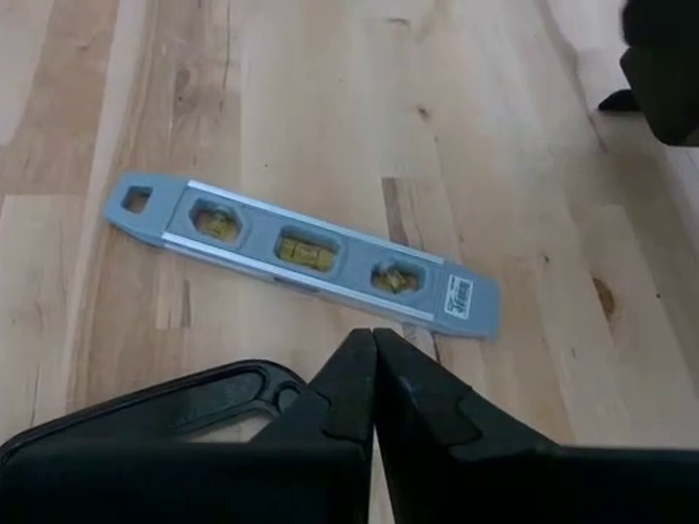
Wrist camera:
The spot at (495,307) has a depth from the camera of 271 millimetres.
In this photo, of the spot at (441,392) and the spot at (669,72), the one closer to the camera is the spot at (441,392).
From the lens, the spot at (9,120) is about 276 millimetres away.
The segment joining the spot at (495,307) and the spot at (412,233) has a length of 66 millimetres.
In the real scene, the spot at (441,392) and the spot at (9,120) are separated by 319 millimetres, point to point.
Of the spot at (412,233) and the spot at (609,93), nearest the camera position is the spot at (412,233).
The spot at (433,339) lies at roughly 267 millimetres from the camera.
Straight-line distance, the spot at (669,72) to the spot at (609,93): 100 millimetres.
